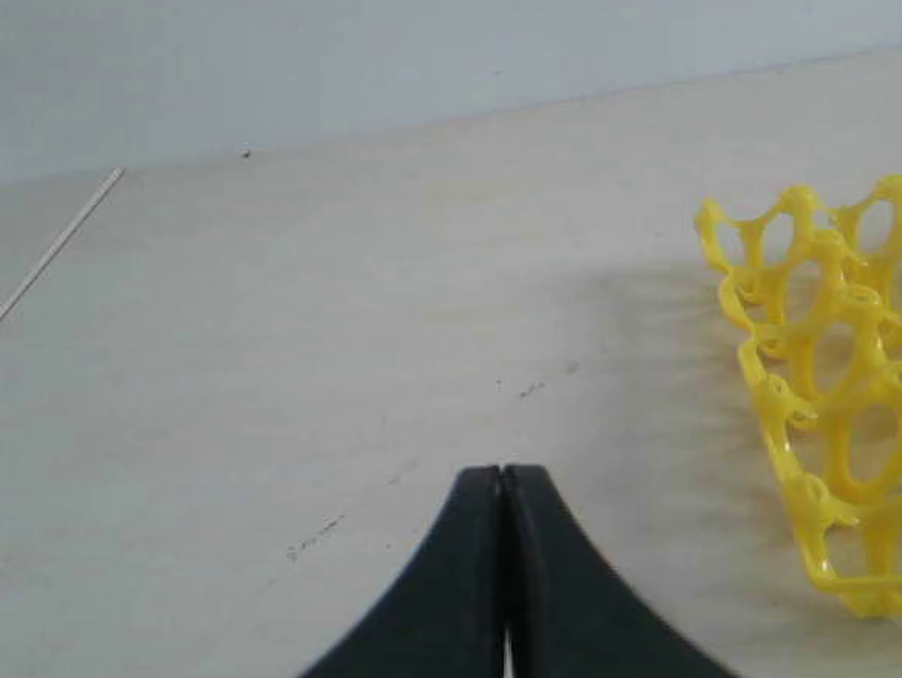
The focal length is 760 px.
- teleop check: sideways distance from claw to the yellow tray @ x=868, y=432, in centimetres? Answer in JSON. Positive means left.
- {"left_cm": -16}
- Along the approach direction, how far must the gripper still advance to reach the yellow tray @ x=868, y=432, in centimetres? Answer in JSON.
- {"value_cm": 19}
